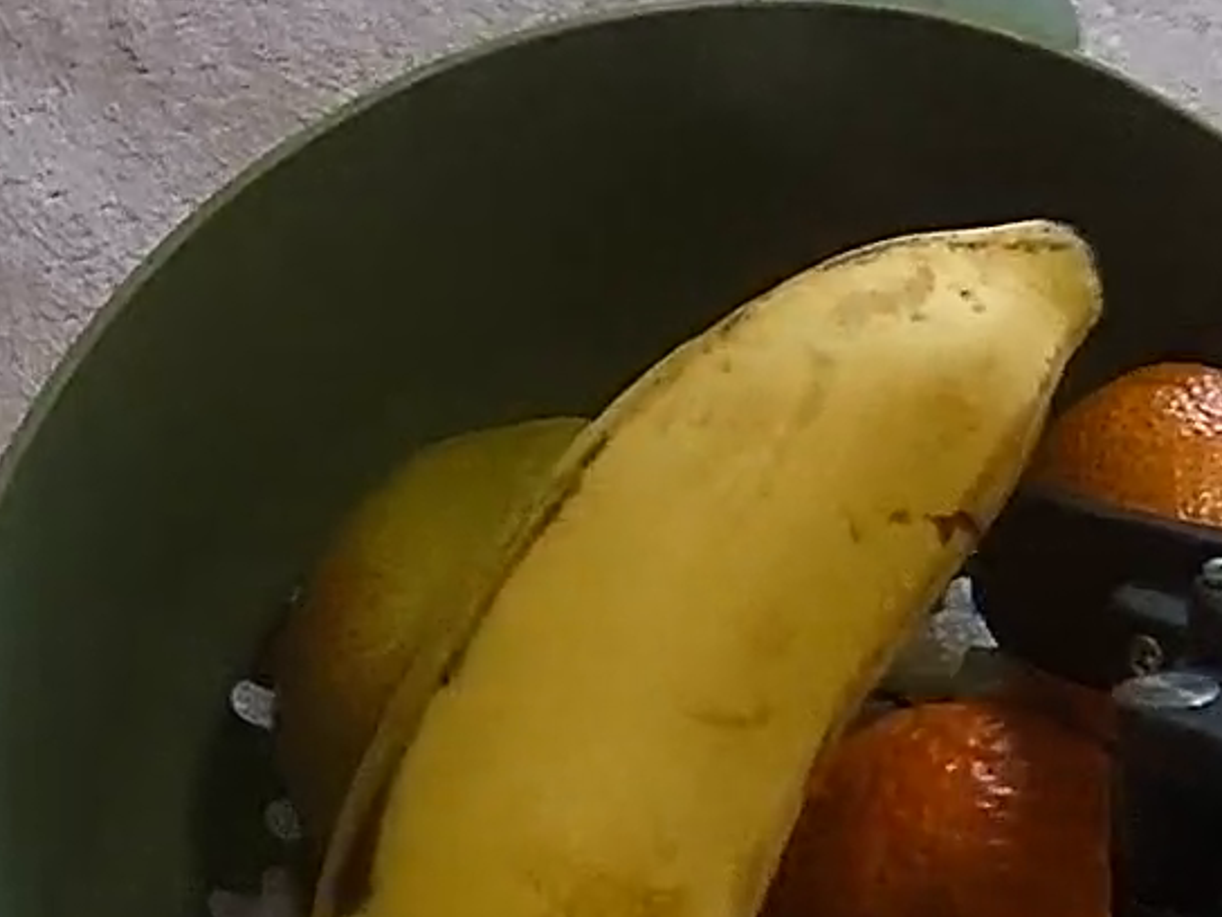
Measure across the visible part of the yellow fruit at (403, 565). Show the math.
Actual size ≈ 4.4 cm
Opposite edges: (281, 757), (490, 430)
Size in pixels = √((490 − 281)² + (757 − 430)²) = 388 px
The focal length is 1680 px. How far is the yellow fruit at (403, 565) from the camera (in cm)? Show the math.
Depth = focal length × actual size / size in pixels = 1680 × 4.4 / 388 = 19.1 cm
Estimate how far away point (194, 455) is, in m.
0.17
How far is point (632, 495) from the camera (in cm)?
13.8
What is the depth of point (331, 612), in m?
0.18
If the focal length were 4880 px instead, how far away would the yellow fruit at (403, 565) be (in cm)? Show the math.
Depth = focal length × actual size / size in pixels = 4880 × 4.4 / 388 = 55.3 cm
